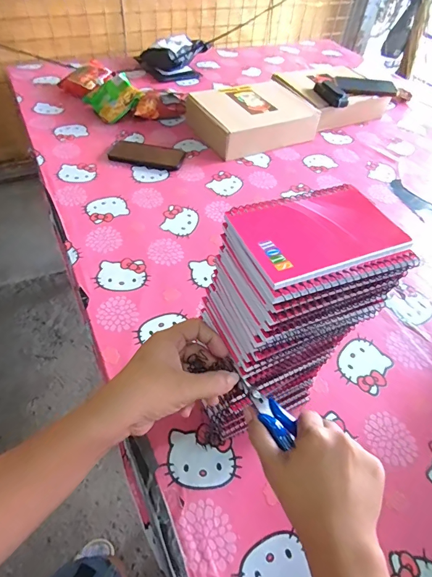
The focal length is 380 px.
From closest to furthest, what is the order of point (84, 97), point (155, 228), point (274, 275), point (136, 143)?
point (274, 275)
point (155, 228)
point (136, 143)
point (84, 97)

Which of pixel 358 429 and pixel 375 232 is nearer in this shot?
pixel 375 232

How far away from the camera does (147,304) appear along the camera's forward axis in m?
0.60

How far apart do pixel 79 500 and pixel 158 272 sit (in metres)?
0.92

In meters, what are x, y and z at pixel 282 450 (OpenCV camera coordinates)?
(0.054, 0.132, 0.313)

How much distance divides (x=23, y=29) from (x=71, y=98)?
1.044 ft

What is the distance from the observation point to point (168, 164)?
0.84 meters

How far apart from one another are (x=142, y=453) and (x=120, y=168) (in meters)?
0.60

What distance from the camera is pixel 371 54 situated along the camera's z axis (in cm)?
180.2

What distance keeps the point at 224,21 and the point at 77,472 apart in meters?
1.54

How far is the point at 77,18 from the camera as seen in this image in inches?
45.22

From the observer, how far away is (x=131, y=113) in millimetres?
950

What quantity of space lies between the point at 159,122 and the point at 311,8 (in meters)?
0.99

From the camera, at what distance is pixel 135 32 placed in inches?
48.89

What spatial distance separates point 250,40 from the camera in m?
1.46

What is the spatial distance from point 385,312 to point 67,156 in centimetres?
72.4

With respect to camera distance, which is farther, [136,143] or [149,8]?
[149,8]

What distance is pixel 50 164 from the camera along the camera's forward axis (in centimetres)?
82.2

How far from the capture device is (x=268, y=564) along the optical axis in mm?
392

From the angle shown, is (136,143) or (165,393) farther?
(136,143)

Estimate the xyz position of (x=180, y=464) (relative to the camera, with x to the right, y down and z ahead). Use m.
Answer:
(-0.041, 0.206, 0.446)

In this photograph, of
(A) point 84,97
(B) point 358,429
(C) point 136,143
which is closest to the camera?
(B) point 358,429

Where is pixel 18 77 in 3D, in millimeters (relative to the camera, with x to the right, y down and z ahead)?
(-558, -594, 1076)
